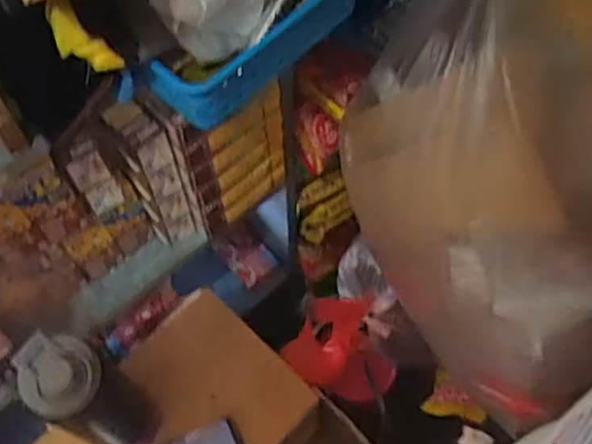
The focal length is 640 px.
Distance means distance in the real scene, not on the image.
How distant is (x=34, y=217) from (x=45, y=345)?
14.2cm

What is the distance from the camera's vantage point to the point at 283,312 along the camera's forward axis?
117.0cm

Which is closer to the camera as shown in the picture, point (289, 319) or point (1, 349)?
point (1, 349)

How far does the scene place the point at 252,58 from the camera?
1.512 feet

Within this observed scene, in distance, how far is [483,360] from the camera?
61.5 centimetres

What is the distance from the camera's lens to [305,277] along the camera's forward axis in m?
1.145

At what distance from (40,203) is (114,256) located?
0.587 feet

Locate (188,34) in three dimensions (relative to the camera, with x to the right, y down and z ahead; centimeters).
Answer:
(-7.7, -13.4, 45.2)

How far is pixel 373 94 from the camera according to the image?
64.4cm

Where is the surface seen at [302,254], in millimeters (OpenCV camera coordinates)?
(10, 55, 1110)

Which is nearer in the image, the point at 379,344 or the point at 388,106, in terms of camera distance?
the point at 388,106

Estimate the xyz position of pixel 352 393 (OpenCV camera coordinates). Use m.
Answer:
(0.079, 0.246, 0.936)

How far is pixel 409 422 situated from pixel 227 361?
0.298m

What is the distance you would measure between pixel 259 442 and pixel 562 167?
510mm

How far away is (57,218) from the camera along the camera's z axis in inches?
25.72

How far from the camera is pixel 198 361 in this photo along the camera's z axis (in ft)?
2.647

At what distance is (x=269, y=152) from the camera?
776mm

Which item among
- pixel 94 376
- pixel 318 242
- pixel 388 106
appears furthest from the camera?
pixel 318 242

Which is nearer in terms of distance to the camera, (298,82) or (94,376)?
(94,376)

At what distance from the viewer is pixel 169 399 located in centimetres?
77.9

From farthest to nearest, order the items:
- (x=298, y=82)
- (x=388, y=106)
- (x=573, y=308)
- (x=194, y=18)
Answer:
(x=298, y=82), (x=388, y=106), (x=573, y=308), (x=194, y=18)

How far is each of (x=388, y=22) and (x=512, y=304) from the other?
372mm

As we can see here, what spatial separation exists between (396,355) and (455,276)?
15.46 inches
